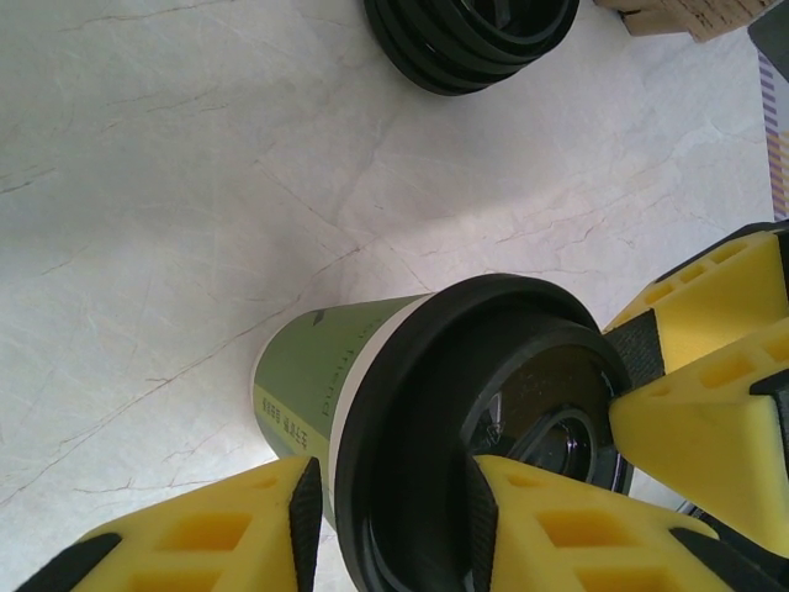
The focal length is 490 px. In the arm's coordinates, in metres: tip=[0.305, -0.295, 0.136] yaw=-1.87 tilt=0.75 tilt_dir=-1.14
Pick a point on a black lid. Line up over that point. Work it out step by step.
Black lid: pixel (419, 419)
Where the gripper would land: (385, 477)
Error right in the image ≈ 0.005 m
Error up in the image ≈ 0.011 m
Image right, in the arm's axes = (cos(yaw), sin(yaw)) = (cos(-1.87), sin(-1.87)) = (-0.295, -0.956)
Image up, in the arm's axes = (-sin(yaw), cos(yaw)) = (0.956, -0.295)
Move = error right * image right + error up * image up = 0.005 * (-0.295, -0.956) + 0.011 * (0.956, -0.295) = (0.009, -0.008) m
Target = tip + move = (0.305, -0.295) + (0.009, -0.008) = (0.314, -0.303) m
Length of the move = sqrt(0.009^2 + (-0.008)^2) = 0.012 m
Lined up before the move (within 0.02 m)? 0.012 < 0.02, so yes
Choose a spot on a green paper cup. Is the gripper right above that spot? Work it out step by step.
Green paper cup: pixel (308, 370)
Where the gripper would land: (385, 477)
Error right in the image ≈ 0.007 m (measured parallel to the ground, though from here the point appears left of the landing spot)
Error up in the image ≈ 0.015 m
Image right, in the arm's axes = (cos(yaw), sin(yaw)) = (cos(-1.87), sin(-1.87)) = (-0.295, -0.956)
Image up, in the arm's axes = (-sin(yaw), cos(yaw)) = (0.956, -0.295)
Move = error right * image right + error up * image up = 0.007 * (-0.295, -0.956) + 0.015 * (0.956, -0.295) = (0.012, -0.011) m
Target = tip + move = (0.305, -0.295) + (0.012, -0.011) = (0.317, -0.306) m
Length of the move = sqrt(0.012^2 + (-0.011)^2) = 0.016 m
Lined up (within 0.02 m)? 0.016 < 0.02, so yes
